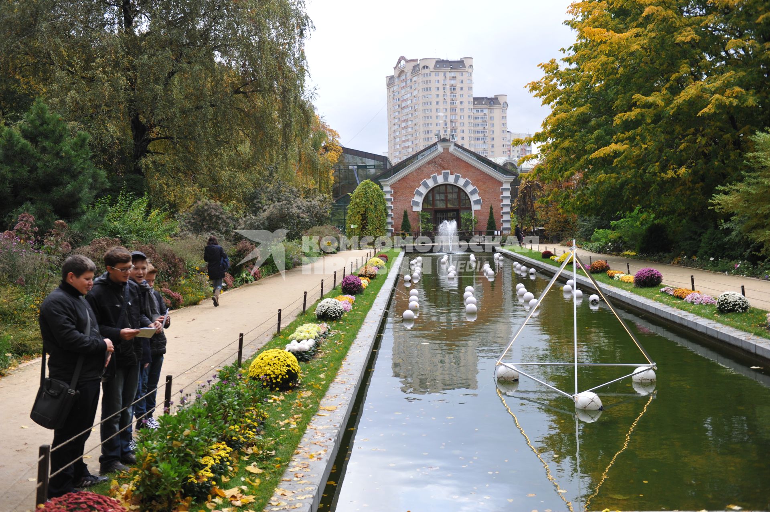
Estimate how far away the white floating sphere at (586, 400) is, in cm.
779.3
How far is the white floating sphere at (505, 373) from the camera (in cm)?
920.3
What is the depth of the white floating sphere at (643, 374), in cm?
893.8
